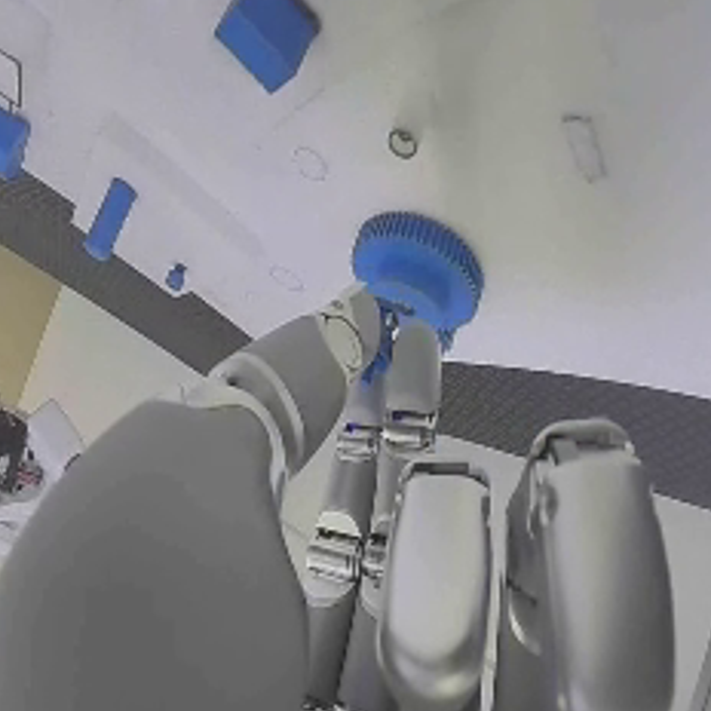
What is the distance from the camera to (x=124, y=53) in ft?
0.463

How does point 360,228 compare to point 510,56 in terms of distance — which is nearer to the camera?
point 510,56

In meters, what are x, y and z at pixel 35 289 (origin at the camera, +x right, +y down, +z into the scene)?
(-1.688, -0.377, 1.796)

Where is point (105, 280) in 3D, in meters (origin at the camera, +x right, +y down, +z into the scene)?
(-0.341, -0.099, 0.509)

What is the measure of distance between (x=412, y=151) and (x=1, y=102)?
228mm

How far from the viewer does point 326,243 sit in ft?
0.756

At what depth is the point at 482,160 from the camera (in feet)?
0.452

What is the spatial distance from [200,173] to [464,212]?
0.133 metres

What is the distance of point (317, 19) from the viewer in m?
0.107

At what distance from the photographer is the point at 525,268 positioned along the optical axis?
0.571 ft

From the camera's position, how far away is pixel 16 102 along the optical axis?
0.485 ft

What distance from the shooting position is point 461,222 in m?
0.170

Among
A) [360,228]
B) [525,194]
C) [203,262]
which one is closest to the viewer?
[525,194]

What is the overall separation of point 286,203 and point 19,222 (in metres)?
0.437

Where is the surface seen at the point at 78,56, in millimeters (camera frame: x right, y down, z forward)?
(-115, -117, 146)

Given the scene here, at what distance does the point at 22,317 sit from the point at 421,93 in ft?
8.092

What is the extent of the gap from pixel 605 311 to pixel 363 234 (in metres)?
0.110

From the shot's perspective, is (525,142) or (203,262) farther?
(203,262)

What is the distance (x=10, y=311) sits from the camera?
177.3 cm

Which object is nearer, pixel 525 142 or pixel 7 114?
pixel 525 142

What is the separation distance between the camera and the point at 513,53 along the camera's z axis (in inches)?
3.98

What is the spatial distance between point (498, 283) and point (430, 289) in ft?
0.105

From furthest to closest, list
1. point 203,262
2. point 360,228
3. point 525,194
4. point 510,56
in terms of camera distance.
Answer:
point 203,262, point 360,228, point 525,194, point 510,56
